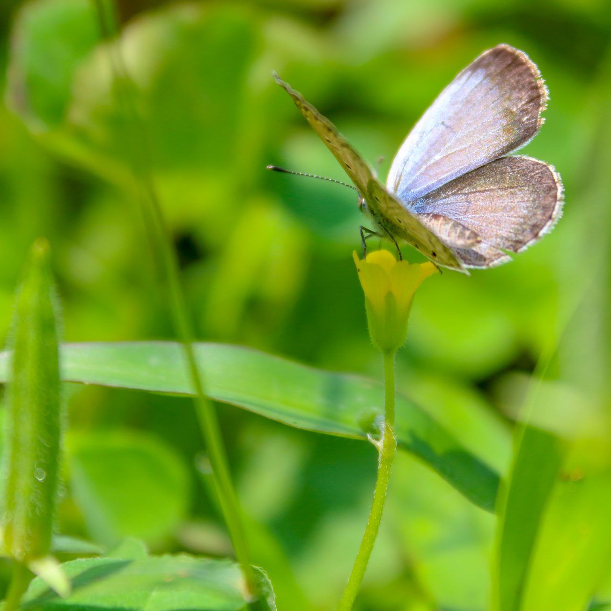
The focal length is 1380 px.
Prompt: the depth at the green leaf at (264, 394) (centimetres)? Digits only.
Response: 7.7

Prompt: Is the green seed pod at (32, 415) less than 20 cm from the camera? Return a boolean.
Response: True

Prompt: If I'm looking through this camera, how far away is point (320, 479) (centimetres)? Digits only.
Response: 10.4

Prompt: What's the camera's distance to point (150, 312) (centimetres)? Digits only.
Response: 11.3

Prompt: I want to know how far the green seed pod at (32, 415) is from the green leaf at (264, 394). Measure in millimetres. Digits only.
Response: 15

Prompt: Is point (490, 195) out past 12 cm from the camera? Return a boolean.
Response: False

